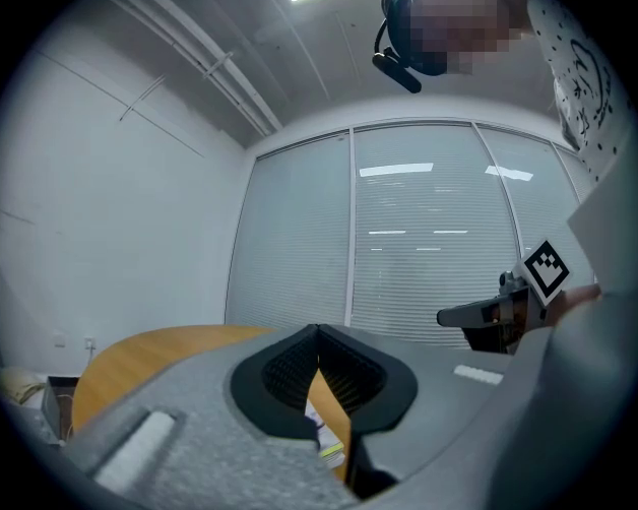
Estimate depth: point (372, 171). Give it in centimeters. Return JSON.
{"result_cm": 100.3}
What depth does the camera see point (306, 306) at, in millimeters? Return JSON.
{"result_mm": 982}
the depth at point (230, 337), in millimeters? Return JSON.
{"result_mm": 660}
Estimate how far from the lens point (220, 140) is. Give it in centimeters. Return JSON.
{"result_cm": 135.8}
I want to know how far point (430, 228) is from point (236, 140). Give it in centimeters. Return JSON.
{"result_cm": 232.3}
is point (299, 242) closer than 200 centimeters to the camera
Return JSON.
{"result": true}
